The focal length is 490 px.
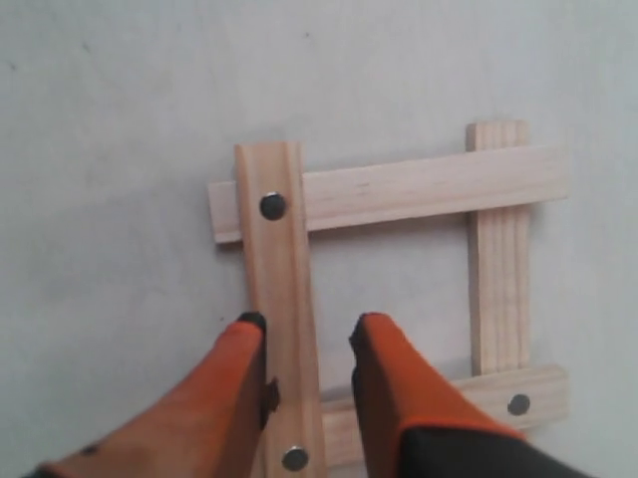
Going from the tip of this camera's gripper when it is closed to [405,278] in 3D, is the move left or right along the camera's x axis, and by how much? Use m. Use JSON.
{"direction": "right", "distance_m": 0.029}

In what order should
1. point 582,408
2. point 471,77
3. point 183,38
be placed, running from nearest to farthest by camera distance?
point 183,38 < point 471,77 < point 582,408

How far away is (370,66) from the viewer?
0.490 ft

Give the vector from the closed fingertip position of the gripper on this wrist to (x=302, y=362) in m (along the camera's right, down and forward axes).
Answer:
(-0.004, 0.011, 0.027)

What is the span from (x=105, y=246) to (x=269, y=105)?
0.201ft

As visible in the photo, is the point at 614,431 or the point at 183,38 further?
the point at 614,431

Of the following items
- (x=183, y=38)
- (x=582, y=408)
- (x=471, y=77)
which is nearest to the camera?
(x=183, y=38)

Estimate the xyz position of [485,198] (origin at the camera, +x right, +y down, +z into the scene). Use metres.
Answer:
(0.052, -0.006, 0.151)

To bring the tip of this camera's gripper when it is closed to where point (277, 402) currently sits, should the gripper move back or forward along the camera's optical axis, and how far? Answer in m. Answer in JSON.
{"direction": "forward", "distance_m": 0.025}

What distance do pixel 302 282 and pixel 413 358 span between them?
5.4cm

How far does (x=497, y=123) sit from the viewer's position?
0.510 feet

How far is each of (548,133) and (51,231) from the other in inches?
6.16

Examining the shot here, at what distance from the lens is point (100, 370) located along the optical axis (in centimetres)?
14.2

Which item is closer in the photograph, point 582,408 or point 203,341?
point 203,341

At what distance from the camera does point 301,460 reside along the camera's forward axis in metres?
0.150

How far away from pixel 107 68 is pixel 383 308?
10.8 centimetres

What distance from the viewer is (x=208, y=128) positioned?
0.140m

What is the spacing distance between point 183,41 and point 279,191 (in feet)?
0.161

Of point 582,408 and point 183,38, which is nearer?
point 183,38

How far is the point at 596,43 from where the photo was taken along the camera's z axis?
167 mm

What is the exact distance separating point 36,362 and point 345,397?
0.300 ft

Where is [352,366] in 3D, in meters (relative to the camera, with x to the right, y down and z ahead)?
(0.011, 0.048, 0.160)

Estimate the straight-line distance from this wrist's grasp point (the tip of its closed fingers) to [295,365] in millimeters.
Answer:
30

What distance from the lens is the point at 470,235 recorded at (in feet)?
0.533

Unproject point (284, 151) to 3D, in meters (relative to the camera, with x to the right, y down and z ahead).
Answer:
(-0.009, -0.018, 0.136)

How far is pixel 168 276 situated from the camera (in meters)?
0.143

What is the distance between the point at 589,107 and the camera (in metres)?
0.169
